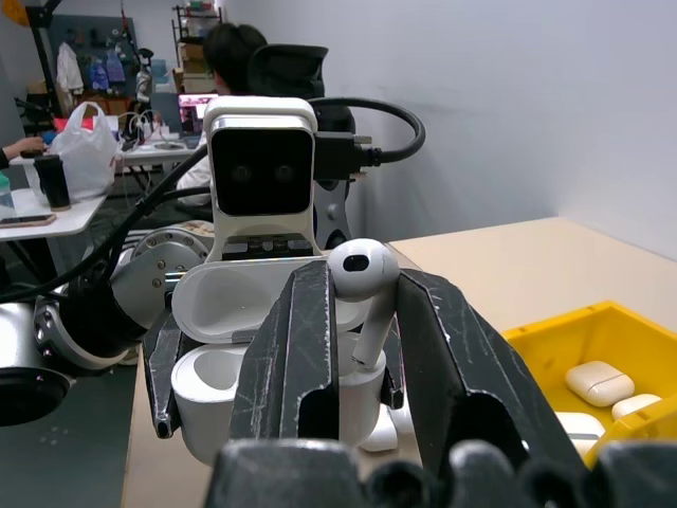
Input: How far apart are the short stem located at (373, 337) and the spot at (606, 308) in real space, point to point?
A: 36.5 cm
B: 20.4 cm
Output: A
Input: In this picture, how far from the camera is the spot at (623, 405)?
A: 49.0 cm
B: 33.8 cm
C: 16.1 cm
D: 23.3 cm
Output: B
Input: is the spot at (601, 305) behind the short stem located at (373, 337) depth-wise
A: No
B: Yes
Output: B
Input: Which is the closer of the two, the spot at (273, 342) or the spot at (242, 180)?
A: the spot at (273, 342)
B: the spot at (242, 180)
Output: A
Input: Estimate the real-world distance between the spot at (445, 368) and the spot at (601, 305).
A: 24.6 cm
B: 102.3 cm
C: 39.6 cm
D: 63.6 cm
Output: C
Input: The spot at (445, 368) — depth?
A: 1.4 cm
B: 0.7 cm
C: 3.0 cm
D: 6.3 cm
Output: D
Input: The spot at (179, 344) — depth?
A: 59.4 cm
B: 13.2 cm
C: 6.2 cm
D: 28.0 cm
Output: B
Input: Tell me the distance from the viewpoint to the spot at (606, 308).
A: 80.9 cm
B: 37.9 cm
Output: B
